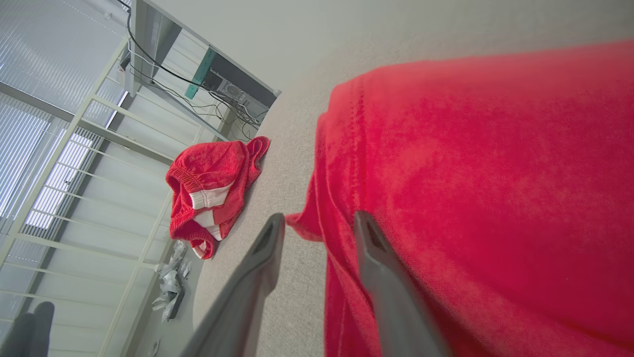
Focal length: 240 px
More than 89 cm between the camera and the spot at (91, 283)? yep
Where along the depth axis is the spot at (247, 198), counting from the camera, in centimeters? Maybe 33.7 cm.
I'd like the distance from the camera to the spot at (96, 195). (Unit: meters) Close to 1.729 m.
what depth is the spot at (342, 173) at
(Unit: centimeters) 10.8 cm.
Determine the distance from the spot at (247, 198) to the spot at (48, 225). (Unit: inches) Close to 81.1 in.
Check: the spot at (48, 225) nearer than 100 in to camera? yep
